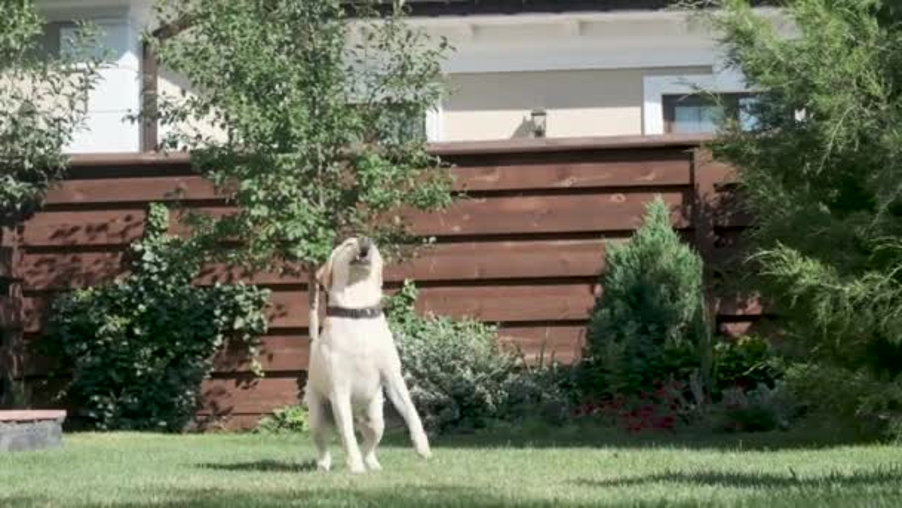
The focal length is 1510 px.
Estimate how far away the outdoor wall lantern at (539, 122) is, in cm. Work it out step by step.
Endpoints: (538, 108), (538, 137)
Physical size ≈ 31.2 cm
Apparent size = 137 - 108 = 29 px
Distance = focal length * physical size / apparent size = 1510 * 31.2 / 29 = 1624.6 cm
